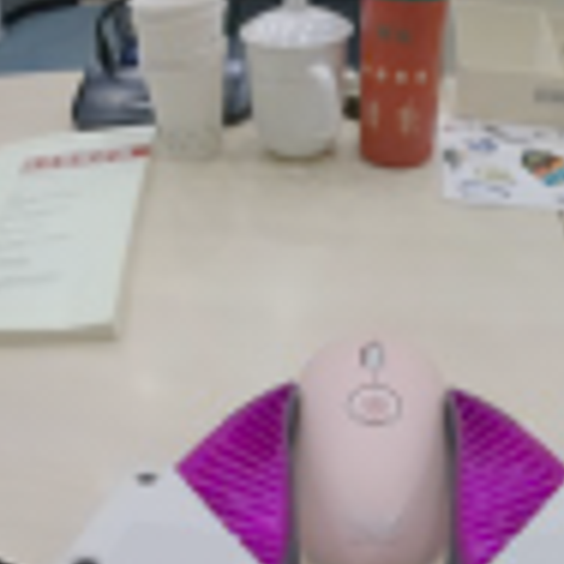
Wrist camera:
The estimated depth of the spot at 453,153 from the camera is 42.5 centimeters.
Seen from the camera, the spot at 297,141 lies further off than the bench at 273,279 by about 7.8 centimeters.
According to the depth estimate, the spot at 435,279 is 31.8 centimeters from the camera.
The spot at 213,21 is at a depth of 36.5 centimeters.
